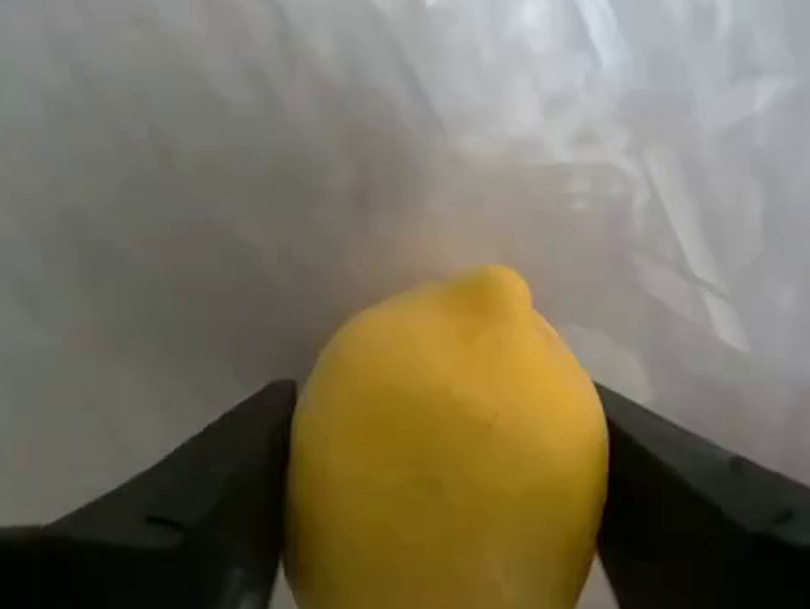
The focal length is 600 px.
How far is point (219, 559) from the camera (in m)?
0.066
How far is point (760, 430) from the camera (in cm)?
13.2
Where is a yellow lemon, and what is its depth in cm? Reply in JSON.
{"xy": [450, 467], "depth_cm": 7.7}
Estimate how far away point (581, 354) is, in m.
0.124
